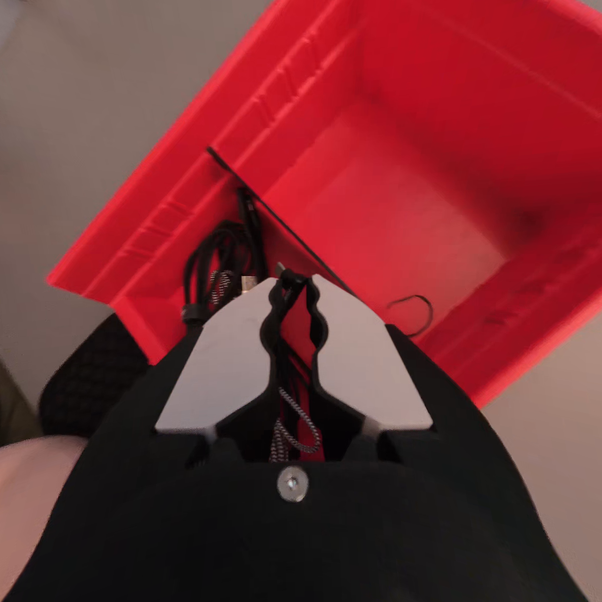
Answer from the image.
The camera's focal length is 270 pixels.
The nearer to the camera, of pixel (366, 246) and pixel (233, 155), is pixel (233, 155).
Depth-wise, of pixel (600, 76) and pixel (234, 220), the nearer is pixel (600, 76).
From where the picture was taken, pixel (601, 557) is about 182 mm away.
From the lens, pixel (579, 233) is about 144 mm away.
